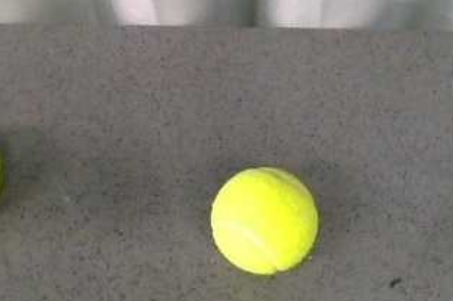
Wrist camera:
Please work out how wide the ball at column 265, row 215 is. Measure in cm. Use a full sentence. Edge to edge, the ball at column 265, row 215 spans 6.4 centimeters.
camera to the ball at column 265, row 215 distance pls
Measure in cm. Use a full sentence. Along the camera's viewing axis, the ball at column 265, row 215 is 34.1 centimeters out.
